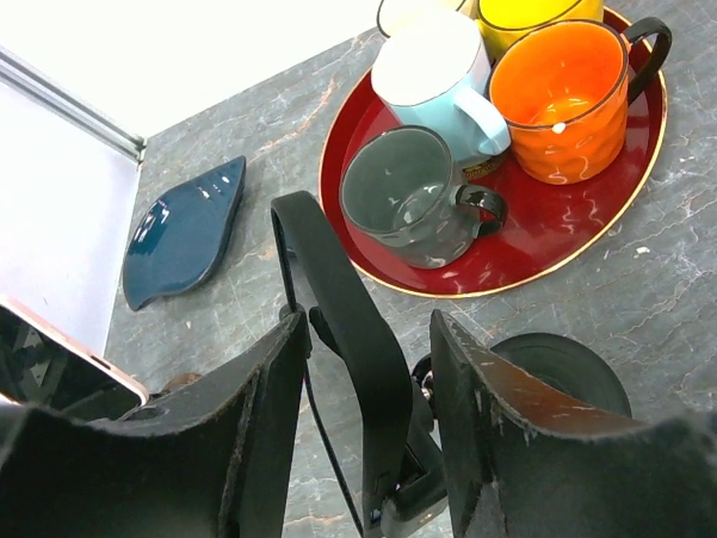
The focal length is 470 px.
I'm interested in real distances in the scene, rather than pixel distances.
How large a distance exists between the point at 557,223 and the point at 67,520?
366 mm

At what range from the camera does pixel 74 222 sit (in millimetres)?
681

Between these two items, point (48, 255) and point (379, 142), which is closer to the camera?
point (379, 142)

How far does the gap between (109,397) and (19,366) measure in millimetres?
74

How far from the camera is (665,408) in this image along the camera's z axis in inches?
11.19

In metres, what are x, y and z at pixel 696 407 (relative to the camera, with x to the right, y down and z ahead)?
(0.206, 0.085, 0.276)

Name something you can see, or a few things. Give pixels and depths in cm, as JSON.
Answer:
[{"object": "black phone", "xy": [344, 294], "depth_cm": 11.0}, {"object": "red tray", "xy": [356, 135], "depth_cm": 50.1}]

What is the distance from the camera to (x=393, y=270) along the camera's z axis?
41.5 cm

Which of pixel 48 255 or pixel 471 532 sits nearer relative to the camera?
pixel 471 532

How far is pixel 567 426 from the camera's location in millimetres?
62

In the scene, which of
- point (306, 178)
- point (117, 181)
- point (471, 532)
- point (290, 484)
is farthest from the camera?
point (117, 181)

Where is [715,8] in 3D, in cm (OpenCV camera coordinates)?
(28.1, -20.5, 35.5)

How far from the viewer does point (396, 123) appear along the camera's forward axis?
1.572 ft

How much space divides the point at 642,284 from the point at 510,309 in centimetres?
9.2

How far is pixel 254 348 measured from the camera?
0.374ft

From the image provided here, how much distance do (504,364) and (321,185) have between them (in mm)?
386

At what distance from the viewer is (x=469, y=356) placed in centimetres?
10.4

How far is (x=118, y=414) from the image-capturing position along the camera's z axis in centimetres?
41.3
